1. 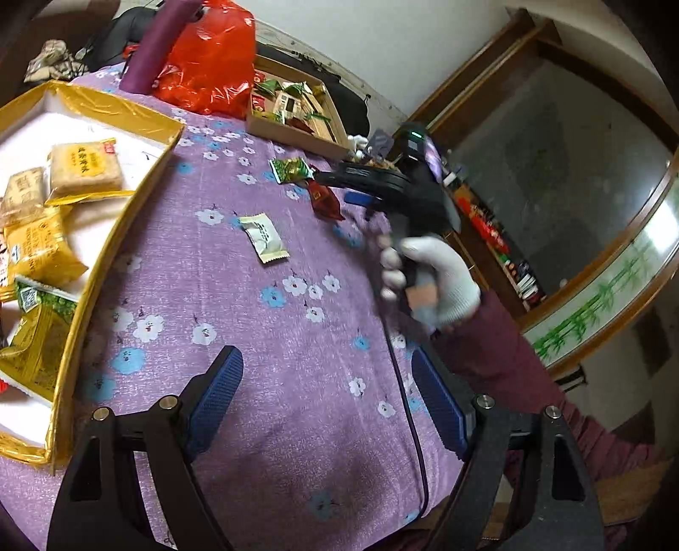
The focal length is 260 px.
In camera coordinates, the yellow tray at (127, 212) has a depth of 134 mm.
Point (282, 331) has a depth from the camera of 207 mm.
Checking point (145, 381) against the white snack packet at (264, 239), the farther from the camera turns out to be the white snack packet at (264, 239).
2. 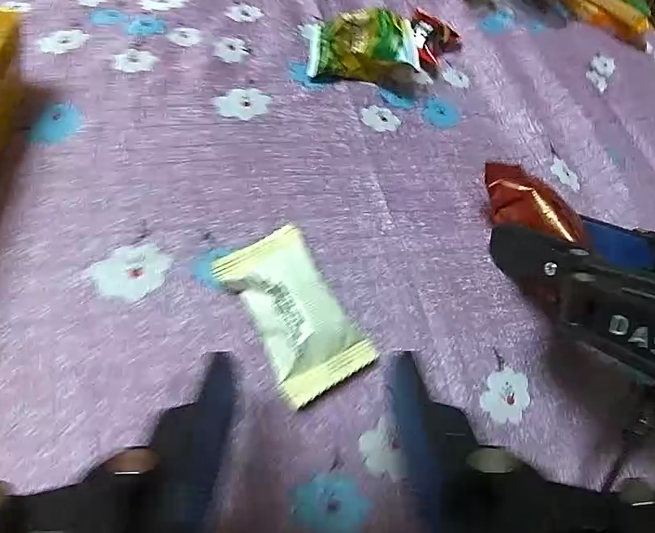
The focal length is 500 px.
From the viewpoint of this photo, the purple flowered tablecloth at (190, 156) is 196 mm away.
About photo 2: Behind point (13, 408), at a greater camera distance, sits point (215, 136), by 80 mm.
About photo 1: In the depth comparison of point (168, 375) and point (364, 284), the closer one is point (168, 375).
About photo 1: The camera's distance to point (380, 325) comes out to 292 mm.
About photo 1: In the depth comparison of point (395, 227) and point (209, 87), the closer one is point (395, 227).
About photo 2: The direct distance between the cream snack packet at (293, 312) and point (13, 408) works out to 93 mm.
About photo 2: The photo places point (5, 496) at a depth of 68 mm.
